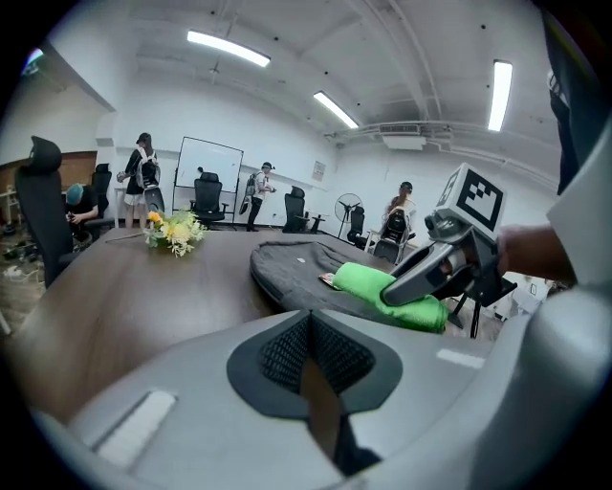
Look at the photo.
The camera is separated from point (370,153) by 3.50m.
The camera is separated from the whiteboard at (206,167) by 2.13m.
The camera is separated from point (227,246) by 0.45m.
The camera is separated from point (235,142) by 2.45m.
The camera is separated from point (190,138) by 1.76m.
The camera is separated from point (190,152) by 1.86m.
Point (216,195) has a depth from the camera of 2.29m.
